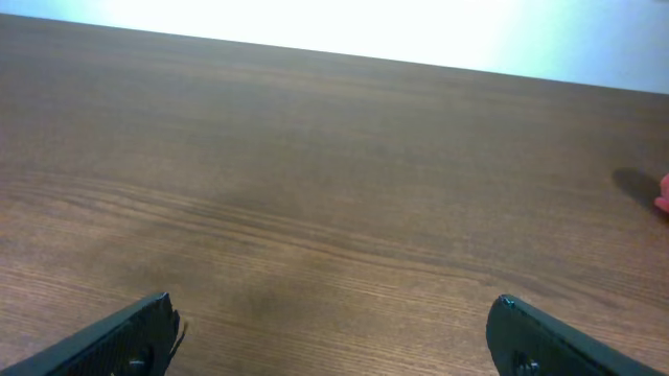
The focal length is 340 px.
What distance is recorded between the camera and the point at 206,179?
33.9cm

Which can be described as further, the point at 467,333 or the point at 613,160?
the point at 613,160

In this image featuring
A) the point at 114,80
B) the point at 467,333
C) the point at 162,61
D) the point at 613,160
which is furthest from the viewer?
the point at 162,61

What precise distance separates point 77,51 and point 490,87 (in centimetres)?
66.0

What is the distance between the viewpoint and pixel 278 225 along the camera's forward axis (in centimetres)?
30.0

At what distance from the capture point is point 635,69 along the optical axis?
522 millimetres

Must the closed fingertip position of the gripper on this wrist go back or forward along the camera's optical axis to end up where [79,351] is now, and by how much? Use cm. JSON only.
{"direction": "back", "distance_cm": 3.3}

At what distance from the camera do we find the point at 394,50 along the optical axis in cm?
57.0

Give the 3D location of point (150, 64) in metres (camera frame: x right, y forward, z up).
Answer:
(-0.283, 0.525, 0.191)

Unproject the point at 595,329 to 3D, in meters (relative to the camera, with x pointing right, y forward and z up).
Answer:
(0.191, 0.243, -0.103)

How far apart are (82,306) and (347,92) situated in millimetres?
386

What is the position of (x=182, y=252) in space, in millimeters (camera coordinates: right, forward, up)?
(-121, 274, -53)

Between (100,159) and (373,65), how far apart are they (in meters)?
0.41

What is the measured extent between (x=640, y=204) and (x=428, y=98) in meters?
0.27

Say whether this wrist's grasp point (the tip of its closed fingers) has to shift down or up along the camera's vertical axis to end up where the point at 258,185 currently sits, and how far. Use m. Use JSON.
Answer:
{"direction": "up", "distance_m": 0.036}

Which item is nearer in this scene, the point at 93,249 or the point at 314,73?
the point at 93,249

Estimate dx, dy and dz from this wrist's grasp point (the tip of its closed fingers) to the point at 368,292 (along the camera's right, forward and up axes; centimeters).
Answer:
(2.8, 16.1, -4.5)

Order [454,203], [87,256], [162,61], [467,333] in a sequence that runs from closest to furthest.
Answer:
1. [467,333]
2. [87,256]
3. [454,203]
4. [162,61]

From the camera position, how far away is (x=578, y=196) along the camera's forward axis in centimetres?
34.6

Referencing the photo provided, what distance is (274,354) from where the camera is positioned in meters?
0.22

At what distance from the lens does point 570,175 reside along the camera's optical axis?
0.37 metres

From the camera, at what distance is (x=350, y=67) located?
54.7 centimetres

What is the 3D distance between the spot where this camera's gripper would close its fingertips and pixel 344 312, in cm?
16.0

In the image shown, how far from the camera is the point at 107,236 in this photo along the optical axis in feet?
0.93

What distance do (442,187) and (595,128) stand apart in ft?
0.88

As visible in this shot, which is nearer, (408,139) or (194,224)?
(194,224)

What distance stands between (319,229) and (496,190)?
0.19 m
